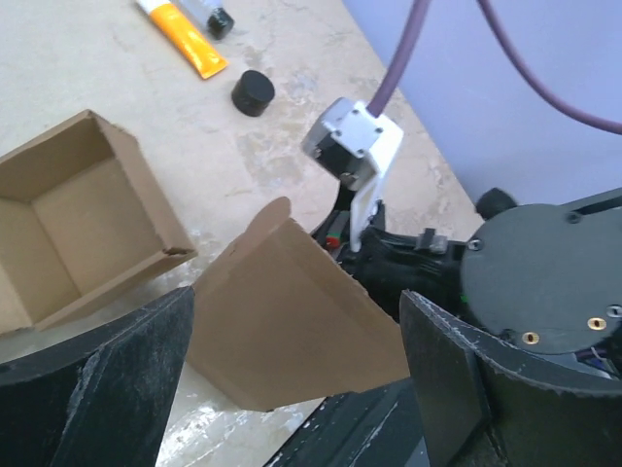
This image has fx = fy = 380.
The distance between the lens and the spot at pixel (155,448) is 11 centimetres.
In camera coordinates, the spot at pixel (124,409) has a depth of 9 centimetres.
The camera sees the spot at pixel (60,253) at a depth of 30 centimetres.
